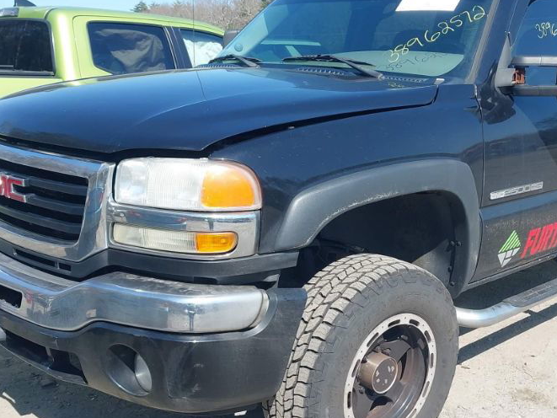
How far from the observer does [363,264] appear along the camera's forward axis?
2539 millimetres

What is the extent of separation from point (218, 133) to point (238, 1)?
13.4ft

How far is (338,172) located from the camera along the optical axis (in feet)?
7.66

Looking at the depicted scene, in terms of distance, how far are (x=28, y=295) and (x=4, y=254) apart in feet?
1.41

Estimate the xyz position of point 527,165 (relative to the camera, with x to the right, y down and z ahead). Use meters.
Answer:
(1.12, -0.20, 3.10)

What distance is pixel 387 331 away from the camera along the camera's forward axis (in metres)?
2.60

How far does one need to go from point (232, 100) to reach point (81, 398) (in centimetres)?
175

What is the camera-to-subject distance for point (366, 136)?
2.45m

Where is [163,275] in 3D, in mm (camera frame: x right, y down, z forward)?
(-351, 204, 2215)

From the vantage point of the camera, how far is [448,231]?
289 centimetres

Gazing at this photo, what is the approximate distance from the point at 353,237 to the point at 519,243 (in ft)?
2.81

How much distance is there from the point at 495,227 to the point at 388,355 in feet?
2.54

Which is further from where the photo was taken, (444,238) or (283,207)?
(444,238)

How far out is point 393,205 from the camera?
2871 mm

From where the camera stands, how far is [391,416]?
2.69 metres

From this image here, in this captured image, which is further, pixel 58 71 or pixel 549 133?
pixel 58 71

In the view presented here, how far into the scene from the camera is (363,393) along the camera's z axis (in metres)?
2.67

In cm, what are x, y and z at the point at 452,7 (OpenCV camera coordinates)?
(79, -92, 317)

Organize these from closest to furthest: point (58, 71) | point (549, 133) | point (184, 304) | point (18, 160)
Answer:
1. point (184, 304)
2. point (18, 160)
3. point (549, 133)
4. point (58, 71)

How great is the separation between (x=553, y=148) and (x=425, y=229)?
794 millimetres

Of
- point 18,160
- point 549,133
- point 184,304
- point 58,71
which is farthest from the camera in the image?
point 58,71

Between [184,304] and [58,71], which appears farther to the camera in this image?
[58,71]

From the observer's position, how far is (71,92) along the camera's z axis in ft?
9.36
